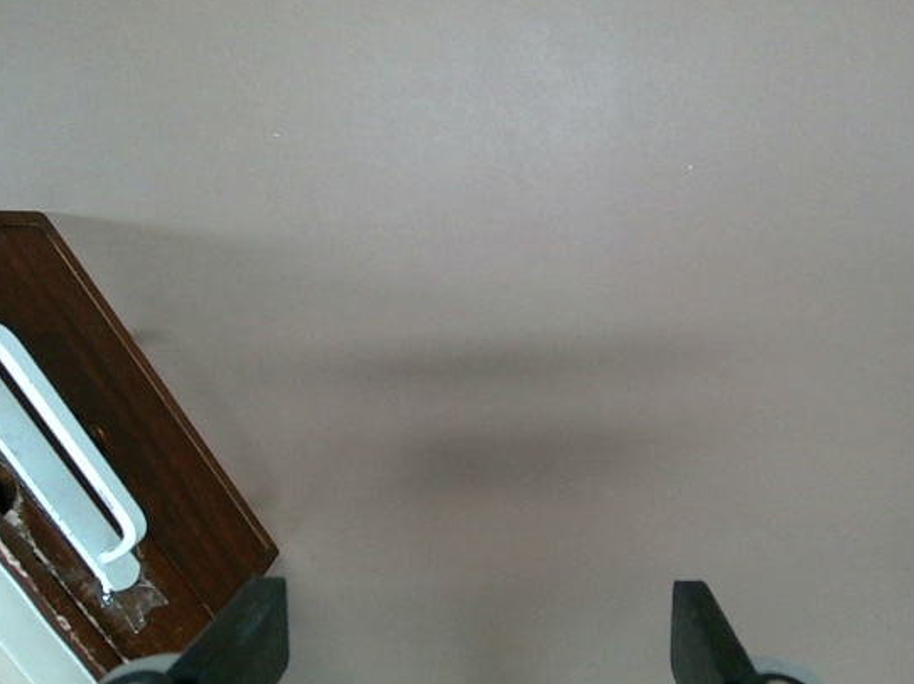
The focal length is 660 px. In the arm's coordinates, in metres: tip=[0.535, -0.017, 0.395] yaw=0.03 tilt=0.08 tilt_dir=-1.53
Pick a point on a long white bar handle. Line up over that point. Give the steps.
Long white bar handle: pixel (105, 550)
Where the gripper would land: (506, 293)
Error right in the image: about -0.262 m
Error up in the image: about -0.138 m
Image right, in the arm's axes = (cos(yaw), sin(yaw)) = (cos(0.03), sin(0.03)) = (1.000, 0.030)
Image up, in the arm's axes = (-sin(yaw), cos(yaw)) = (-0.030, 1.000)
Move = error right * image right + error up * image up = -0.262 * (1.000, 0.030) + (-0.138) * (-0.030, 1.000) = (-0.258, -0.146) m
Goal = tip + move = (0.535, -0.017) + (-0.258, -0.146) = (0.277, -0.163) m
Length of the move = sqrt((-0.258)^2 + (-0.146)^2) = 0.296 m
Lined up before the move (within 0.02 m)? 0.296 >= 0.02, so no
